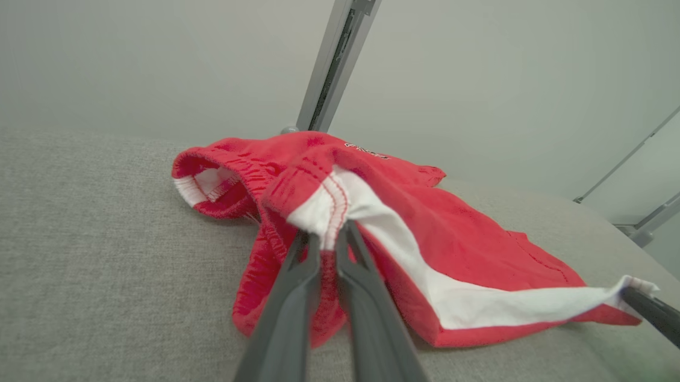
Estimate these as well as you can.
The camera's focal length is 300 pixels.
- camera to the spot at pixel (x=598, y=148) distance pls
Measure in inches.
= 34.7
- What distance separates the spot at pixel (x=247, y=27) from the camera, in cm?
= 46.5
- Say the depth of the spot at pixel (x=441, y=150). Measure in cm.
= 74.8
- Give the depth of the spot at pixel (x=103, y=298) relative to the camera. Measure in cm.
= 12.5
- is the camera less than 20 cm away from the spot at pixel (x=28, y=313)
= Yes.
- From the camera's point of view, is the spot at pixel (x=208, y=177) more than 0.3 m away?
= No.
